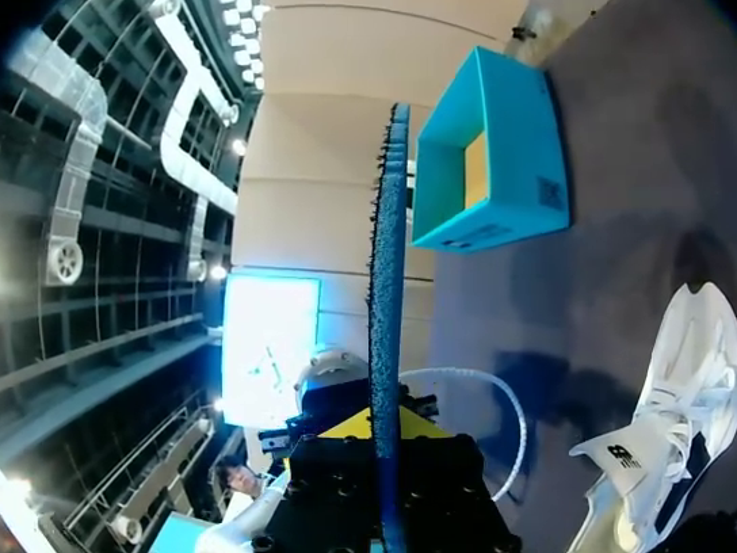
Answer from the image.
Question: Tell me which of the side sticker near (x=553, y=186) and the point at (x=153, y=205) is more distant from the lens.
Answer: point at (x=153, y=205)

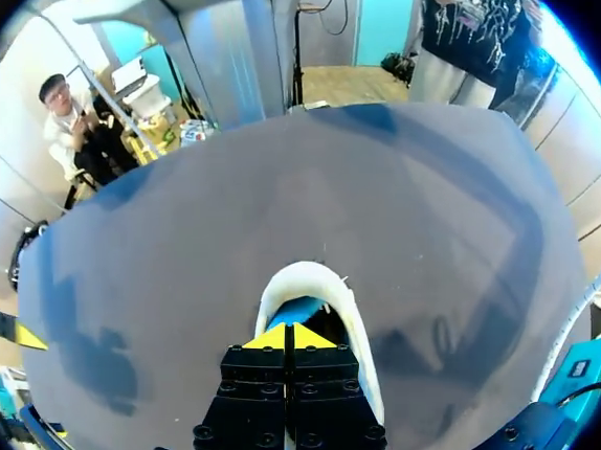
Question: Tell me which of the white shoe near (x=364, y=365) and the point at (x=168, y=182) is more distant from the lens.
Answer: point at (x=168, y=182)

